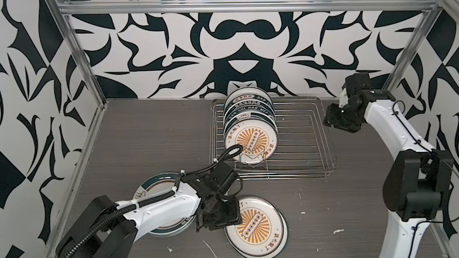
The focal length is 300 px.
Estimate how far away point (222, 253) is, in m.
0.845
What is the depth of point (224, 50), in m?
1.094
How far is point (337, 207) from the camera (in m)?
0.939
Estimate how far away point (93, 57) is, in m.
1.109
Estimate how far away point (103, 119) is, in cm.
120.7
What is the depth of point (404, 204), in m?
0.558
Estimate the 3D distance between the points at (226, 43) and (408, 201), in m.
0.766
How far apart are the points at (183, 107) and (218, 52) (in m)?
0.240
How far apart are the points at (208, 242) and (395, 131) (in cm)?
57.7
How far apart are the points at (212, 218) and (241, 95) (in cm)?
43.7
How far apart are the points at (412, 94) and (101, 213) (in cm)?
110.4
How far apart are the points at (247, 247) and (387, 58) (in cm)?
86.0
